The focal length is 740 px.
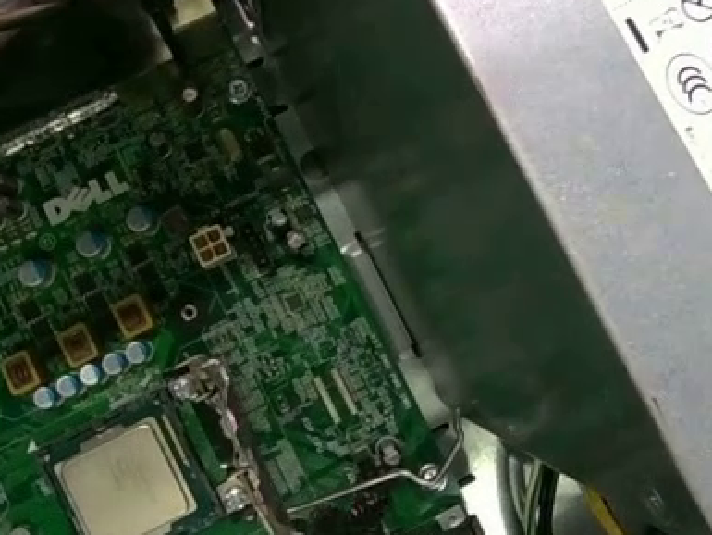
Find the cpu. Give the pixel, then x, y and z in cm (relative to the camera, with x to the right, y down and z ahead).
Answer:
(124, 484), at (-6.7, 6.3, 21.0)

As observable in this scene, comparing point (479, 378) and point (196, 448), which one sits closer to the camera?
point (479, 378)

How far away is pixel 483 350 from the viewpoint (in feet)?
0.499

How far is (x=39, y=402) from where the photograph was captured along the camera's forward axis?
0.206 metres

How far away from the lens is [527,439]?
151 millimetres

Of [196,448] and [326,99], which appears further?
[196,448]

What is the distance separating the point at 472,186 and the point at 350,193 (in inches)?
4.21

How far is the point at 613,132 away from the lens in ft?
0.293

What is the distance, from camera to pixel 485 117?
0.298ft

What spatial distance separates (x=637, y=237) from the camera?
0.089m

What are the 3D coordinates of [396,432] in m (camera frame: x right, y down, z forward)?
(0.012, 0.049, 0.225)

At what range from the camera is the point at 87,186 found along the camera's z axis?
221 mm

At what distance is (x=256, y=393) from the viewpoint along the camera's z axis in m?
0.222

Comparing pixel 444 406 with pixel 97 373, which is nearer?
pixel 97 373

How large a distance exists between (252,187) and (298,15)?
0.073 metres

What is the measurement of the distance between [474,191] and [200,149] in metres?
0.134

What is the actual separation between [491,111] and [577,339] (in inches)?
1.27

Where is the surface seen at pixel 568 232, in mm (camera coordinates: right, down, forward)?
(25, -4, 88)
